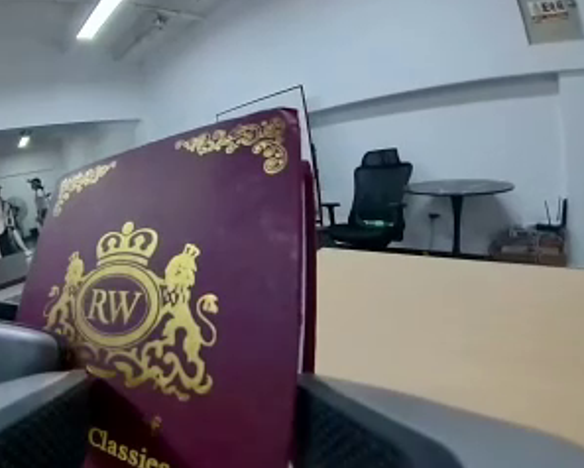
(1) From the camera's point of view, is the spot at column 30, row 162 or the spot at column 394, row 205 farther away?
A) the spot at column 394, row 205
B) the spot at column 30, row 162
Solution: B
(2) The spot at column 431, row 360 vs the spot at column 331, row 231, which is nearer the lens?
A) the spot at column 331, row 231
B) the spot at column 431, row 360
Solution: B
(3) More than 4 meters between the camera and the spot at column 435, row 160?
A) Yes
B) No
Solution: B
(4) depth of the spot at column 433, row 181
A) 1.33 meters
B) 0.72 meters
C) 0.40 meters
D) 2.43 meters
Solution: D
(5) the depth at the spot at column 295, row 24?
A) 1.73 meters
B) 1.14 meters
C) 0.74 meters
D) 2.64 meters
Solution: D
